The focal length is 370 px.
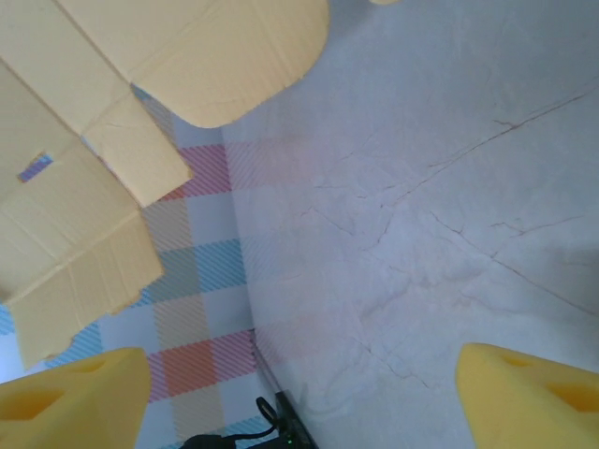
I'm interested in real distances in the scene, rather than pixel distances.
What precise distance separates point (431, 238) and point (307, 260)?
156mm

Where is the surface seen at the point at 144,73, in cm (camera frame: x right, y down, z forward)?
(-6.6, -6.7, 16.1)

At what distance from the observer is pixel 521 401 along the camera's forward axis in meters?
0.067

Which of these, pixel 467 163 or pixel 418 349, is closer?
pixel 467 163

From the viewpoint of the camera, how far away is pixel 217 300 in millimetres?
673

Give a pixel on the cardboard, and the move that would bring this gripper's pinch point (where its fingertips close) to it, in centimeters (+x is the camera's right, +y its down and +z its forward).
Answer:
(139, 75), offset (-7.0, -10.2, 6.9)

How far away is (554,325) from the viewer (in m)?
0.098

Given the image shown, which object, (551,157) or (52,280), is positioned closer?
(551,157)

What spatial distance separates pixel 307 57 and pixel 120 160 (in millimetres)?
101

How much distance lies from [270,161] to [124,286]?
197mm

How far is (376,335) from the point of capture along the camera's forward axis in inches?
7.80

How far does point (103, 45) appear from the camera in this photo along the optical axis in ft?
0.523

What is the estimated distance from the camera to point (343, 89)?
0.187 m

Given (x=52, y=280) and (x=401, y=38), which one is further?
(x=52, y=280)

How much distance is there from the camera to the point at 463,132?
117 mm

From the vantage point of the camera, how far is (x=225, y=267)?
0.675 metres

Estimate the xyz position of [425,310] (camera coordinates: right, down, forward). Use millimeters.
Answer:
(54, 35, 152)

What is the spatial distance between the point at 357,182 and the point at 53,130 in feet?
0.494
